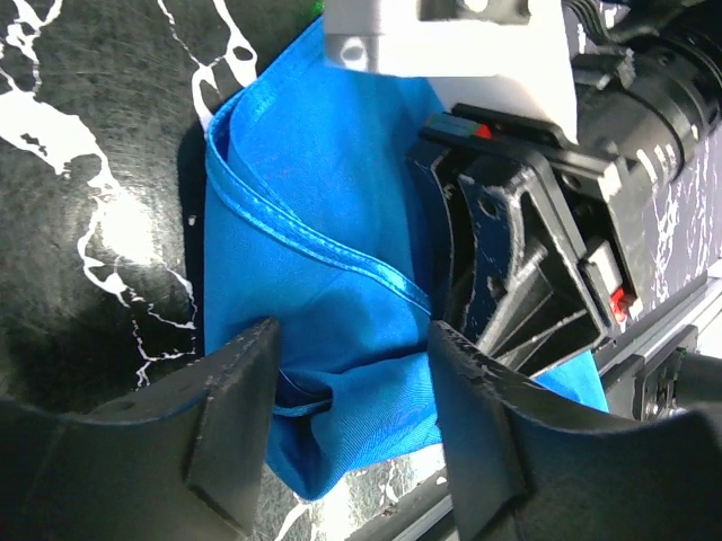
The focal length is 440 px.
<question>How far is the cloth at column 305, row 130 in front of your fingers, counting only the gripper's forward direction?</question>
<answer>59mm.</answer>
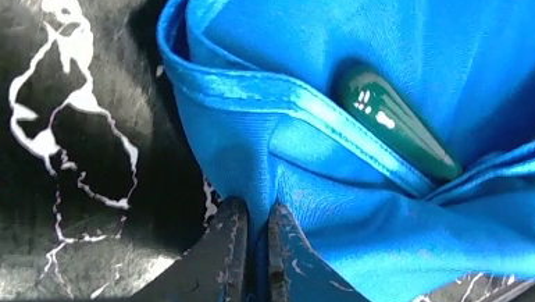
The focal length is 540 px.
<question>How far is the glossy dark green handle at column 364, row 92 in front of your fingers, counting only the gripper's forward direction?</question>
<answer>33mm.</answer>
